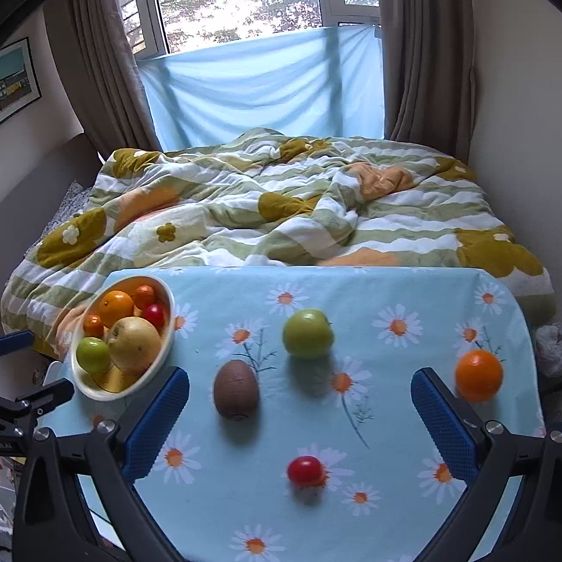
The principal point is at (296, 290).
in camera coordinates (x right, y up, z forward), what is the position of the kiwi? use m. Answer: [-0.060, -0.092, 0.245]
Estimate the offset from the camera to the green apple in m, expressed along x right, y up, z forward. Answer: [0.011, -0.039, 0.265]
